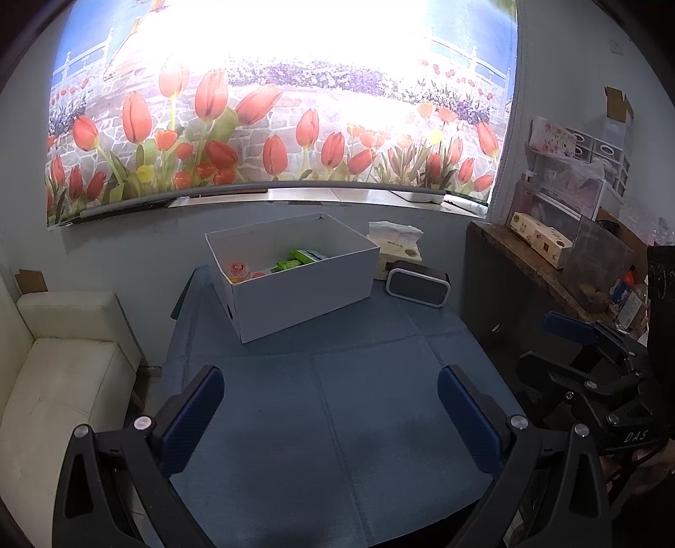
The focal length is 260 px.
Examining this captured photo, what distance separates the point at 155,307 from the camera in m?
0.729

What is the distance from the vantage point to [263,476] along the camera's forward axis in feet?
0.792

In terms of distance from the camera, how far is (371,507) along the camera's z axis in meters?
0.221

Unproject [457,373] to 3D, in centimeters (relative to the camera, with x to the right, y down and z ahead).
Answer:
(5.3, 3.5, 9.8)

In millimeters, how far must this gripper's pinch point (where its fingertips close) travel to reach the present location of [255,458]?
233

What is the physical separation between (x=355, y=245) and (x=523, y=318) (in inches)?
48.99

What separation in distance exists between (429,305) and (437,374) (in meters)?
0.191

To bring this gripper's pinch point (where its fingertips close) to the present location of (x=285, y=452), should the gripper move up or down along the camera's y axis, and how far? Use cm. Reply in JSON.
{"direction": "down", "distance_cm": 16.5}

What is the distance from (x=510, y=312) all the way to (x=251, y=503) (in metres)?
1.458

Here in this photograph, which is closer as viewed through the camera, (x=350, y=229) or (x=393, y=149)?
(x=350, y=229)

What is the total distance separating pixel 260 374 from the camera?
14.39 inches

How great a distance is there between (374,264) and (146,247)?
0.641 metres

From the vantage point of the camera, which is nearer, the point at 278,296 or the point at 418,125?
the point at 278,296

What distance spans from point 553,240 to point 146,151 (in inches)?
44.94

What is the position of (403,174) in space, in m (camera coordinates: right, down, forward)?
(0.202, -0.340, 0.679)

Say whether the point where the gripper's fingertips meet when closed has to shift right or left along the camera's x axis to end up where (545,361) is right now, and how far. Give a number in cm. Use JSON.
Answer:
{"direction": "right", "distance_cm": 11.6}

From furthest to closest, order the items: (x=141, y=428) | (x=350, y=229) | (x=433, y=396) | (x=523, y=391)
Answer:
(x=523, y=391) → (x=350, y=229) → (x=433, y=396) → (x=141, y=428)

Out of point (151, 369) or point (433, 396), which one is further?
point (151, 369)

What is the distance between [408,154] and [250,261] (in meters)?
0.518

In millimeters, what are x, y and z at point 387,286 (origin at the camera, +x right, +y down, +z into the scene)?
(119, -10, 559)

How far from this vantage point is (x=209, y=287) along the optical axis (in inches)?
20.59

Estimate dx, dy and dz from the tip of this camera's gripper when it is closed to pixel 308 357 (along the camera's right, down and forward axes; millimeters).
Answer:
(-40, 71, 274)

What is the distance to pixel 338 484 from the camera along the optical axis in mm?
245

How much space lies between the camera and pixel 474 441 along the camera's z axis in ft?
0.237

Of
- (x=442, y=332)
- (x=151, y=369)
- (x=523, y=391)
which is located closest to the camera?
(x=442, y=332)

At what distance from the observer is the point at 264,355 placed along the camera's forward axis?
1.297 ft

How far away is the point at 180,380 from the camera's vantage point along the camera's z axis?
1.080 feet
